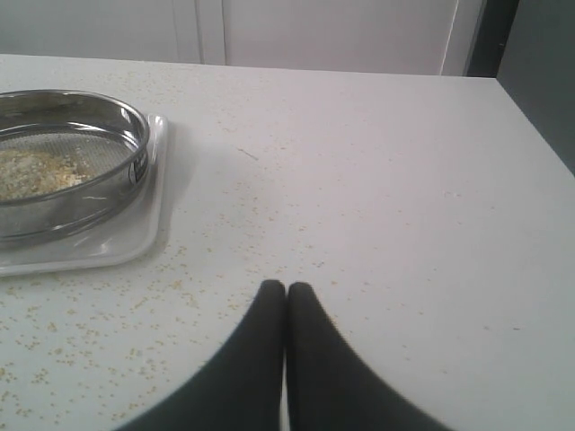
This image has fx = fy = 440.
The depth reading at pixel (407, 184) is 17.7 in.
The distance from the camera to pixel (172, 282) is 13.2 in.
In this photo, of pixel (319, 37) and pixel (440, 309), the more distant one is pixel (319, 37).
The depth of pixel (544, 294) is 13.2 in.
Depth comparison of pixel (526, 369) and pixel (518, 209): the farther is pixel (518, 209).
